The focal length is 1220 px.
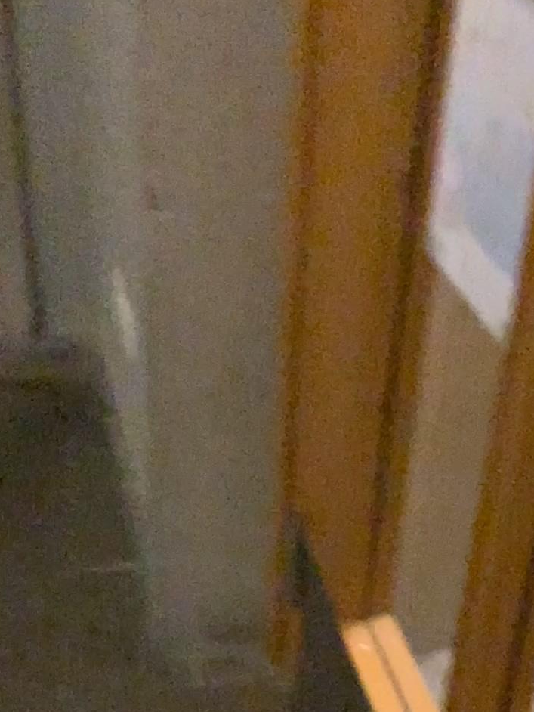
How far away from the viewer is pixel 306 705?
1680 millimetres

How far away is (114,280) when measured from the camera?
2188 millimetres

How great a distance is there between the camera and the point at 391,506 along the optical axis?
1465mm

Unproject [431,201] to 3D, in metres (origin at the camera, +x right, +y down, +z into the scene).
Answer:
(0.16, -0.15, 1.20)

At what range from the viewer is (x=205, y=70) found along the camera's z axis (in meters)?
1.43

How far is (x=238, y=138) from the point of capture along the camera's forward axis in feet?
4.89

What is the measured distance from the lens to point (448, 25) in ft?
3.65

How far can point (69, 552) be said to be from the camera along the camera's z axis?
2115mm

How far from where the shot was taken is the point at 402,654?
5.03 ft

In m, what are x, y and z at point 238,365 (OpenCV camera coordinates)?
(-0.04, 0.01, 1.67)

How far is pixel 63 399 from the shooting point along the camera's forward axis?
2.56 meters

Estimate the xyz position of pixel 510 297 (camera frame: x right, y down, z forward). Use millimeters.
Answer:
(196, -47, 973)
